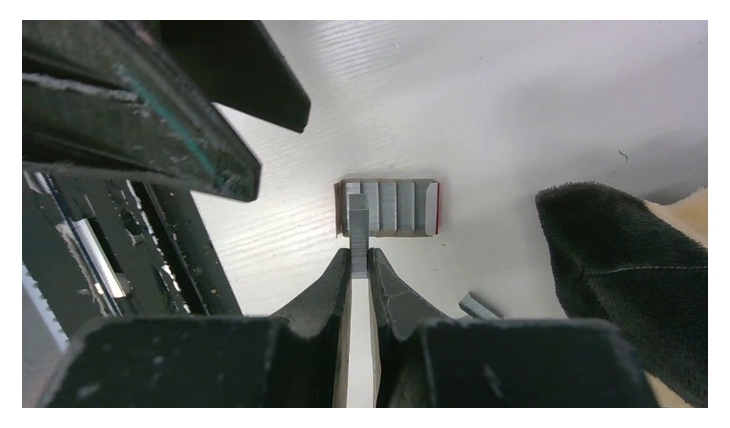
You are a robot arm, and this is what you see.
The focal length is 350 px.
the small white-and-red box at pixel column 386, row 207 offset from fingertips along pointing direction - 3.3 inches
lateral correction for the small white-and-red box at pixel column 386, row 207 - right
